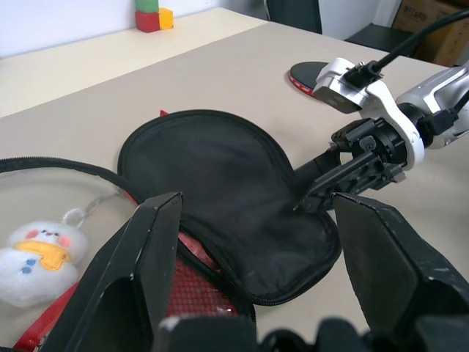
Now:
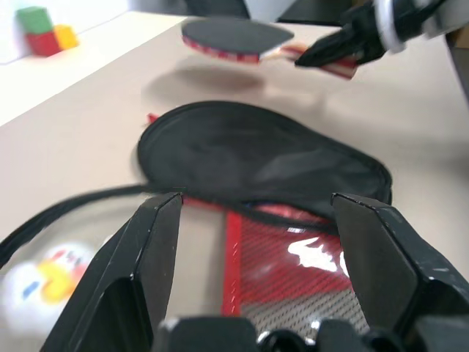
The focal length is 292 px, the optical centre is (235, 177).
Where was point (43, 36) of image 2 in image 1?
[149, 15]
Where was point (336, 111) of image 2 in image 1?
hidden
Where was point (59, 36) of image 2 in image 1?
[160, 17]
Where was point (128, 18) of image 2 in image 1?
[216, 13]
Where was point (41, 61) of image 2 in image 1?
[140, 35]
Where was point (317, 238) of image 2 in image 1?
hidden
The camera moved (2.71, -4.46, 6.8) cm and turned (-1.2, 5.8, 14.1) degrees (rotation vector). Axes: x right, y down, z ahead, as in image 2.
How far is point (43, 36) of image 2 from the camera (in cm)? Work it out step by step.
Same point in image 1: (149, 15)
Lens distortion: small
Without the rotation = (149, 15) rotated by (1.2, -5.8, -14.1) degrees = (74, 31)
Disparity in x = 74 − 43 = 31 px
Pixels from centre = 74 − 235 = -161 px
Depth = (focal length × move right − pixels from centre × move ahead) ÷ disparity = (292 × 2.71 − (-161) × 6.8) ÷ 31 = (791.32 − (-1094.8)) ÷ 31 = 1886.12 ÷ 31 = 60.8 cm
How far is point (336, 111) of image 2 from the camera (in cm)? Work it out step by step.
Same point in image 1: hidden, so can't triangulate
Depth by eye ≈ 38.4 cm
